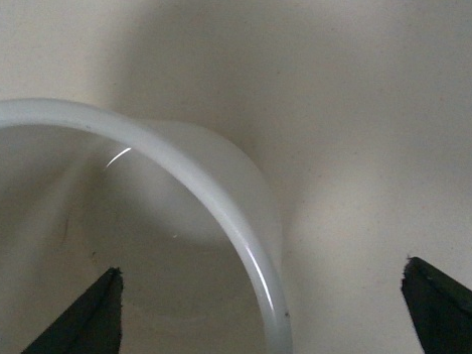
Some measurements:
Report the distance the plate seen at (x=182, y=227) lies ahead of the fingertips along the gripper's heading. Answer: Around 2.1 inches
Is the plate seen at (x=182, y=227) leftward or rightward of the gripper? Answer: Left
What two moves in the plane normal to the approach direction would put the TCP in line with the mug seen at (x=222, y=187)? Answer: Left: 0.2 inches, up: 1.2 inches
